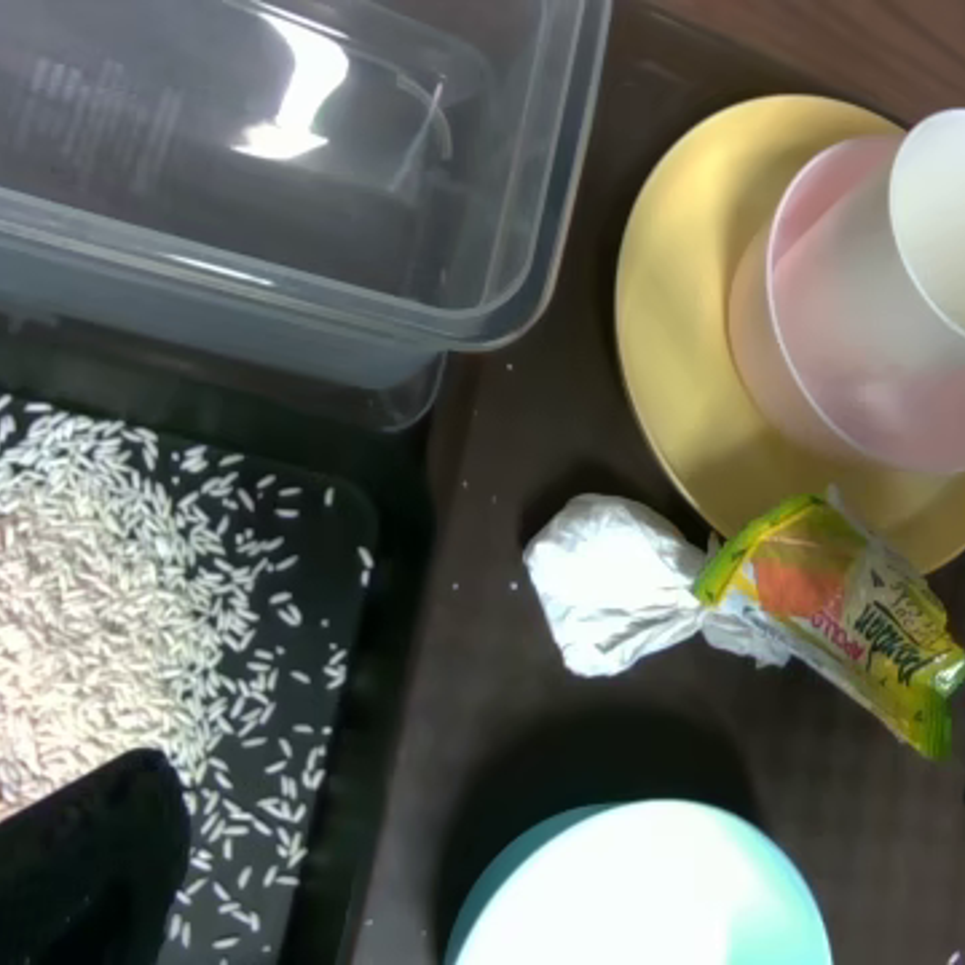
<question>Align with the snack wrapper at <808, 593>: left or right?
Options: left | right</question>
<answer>right</answer>
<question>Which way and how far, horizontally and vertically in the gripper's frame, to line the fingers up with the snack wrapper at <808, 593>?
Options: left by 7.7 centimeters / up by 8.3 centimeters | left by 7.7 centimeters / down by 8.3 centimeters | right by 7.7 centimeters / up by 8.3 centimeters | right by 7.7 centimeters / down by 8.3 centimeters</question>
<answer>right by 7.7 centimeters / down by 8.3 centimeters</answer>
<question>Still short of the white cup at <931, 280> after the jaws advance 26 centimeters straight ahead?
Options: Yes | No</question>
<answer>No</answer>
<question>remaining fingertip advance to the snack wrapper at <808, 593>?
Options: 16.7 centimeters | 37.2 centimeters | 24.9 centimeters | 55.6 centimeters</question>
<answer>16.7 centimeters</answer>
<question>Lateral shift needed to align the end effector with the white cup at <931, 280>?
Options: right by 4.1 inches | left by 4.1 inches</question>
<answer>right by 4.1 inches</answer>
